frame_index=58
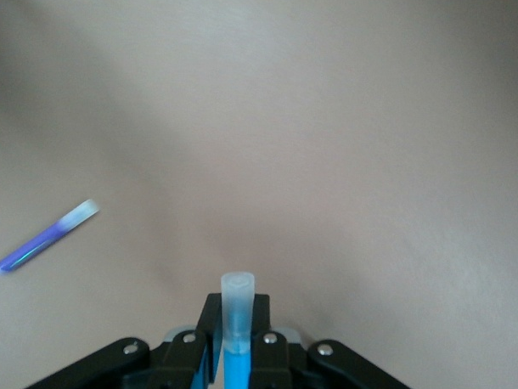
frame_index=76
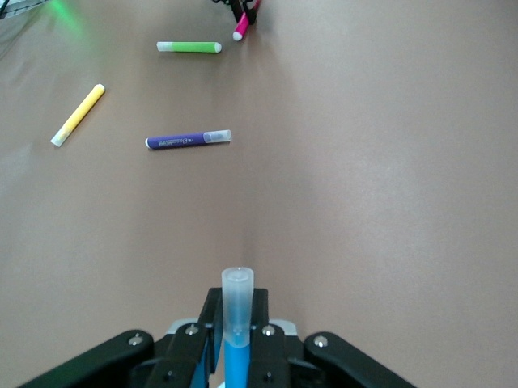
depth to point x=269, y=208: 36.4 cm
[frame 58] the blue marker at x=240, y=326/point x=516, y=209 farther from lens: Point x=516, y=209
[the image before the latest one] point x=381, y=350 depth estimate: 34.0 cm
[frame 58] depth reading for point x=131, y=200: 34.1 cm
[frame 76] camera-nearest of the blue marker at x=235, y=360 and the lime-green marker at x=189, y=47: The blue marker
